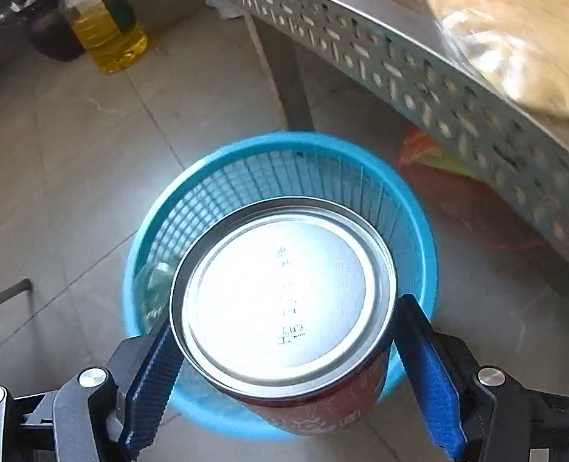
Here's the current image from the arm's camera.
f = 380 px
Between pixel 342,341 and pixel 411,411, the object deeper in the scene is pixel 411,411.
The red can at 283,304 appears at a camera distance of 103 millimeters.
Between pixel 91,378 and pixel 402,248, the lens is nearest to pixel 91,378.
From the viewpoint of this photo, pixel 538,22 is 109 millimeters away.
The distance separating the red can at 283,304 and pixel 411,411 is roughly 373 millimeters.
